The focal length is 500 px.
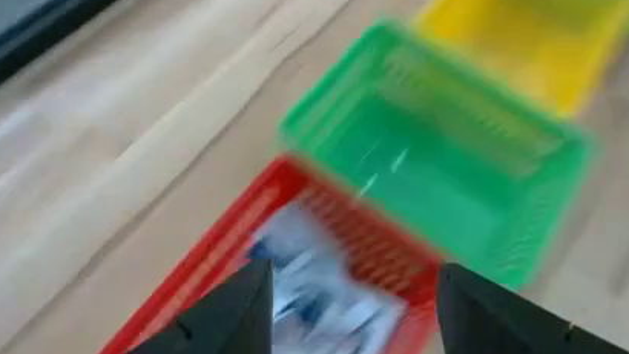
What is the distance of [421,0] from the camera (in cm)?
40.9

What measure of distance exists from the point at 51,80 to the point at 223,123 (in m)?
0.12

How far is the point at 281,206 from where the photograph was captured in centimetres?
28.3

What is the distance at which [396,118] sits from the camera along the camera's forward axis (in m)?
0.35

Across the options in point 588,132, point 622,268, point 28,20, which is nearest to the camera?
point 622,268

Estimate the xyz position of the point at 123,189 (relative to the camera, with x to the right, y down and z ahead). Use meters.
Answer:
(-0.118, 0.008, 0.307)

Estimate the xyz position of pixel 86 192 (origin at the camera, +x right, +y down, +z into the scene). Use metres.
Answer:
(-0.140, 0.010, 0.304)

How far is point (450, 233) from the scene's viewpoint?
1.030 feet

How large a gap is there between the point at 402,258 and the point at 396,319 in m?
0.03

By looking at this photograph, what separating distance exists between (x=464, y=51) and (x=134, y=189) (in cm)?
26.2

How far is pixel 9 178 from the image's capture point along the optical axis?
30.2 centimetres

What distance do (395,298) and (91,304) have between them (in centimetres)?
17.1

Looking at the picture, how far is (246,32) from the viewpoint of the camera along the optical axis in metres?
0.37

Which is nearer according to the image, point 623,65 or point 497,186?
point 497,186

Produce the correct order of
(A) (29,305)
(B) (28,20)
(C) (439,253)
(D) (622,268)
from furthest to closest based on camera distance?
1. (B) (28,20)
2. (D) (622,268)
3. (A) (29,305)
4. (C) (439,253)

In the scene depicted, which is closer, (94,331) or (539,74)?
(94,331)

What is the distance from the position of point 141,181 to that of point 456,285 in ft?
0.84

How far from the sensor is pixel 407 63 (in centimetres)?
32.2

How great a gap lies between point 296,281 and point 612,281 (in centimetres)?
20.5

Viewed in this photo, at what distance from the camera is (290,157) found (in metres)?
0.26

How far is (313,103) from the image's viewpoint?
0.947 feet

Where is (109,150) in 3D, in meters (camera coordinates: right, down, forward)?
(-0.131, -0.017, 0.318)

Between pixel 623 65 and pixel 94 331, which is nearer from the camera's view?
pixel 94 331
